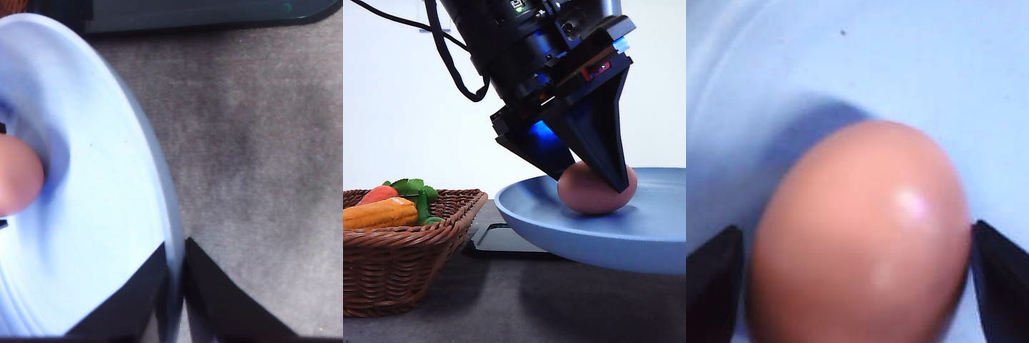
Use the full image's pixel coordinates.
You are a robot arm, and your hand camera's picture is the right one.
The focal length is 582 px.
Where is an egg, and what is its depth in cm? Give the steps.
Position in the image: (858, 260)
Edges: (749, 263), (967, 263)
Size in the image = 967 − 749 = 218 px
True size ≈ 4.3 cm
Depth = focal length × true size / size in the image = 582 × 4.3 / 218 = 11.5 cm
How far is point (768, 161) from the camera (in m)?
0.147
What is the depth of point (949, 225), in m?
0.114
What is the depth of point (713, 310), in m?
0.102
